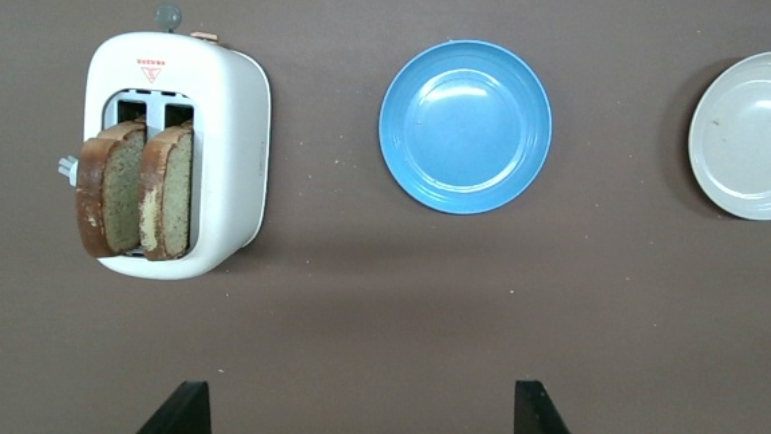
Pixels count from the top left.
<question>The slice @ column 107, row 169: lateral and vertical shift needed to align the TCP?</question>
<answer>Left: 21.2 centimetres and up: 6.2 centimetres.</answer>
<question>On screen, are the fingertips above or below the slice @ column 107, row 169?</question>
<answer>Below.</answer>
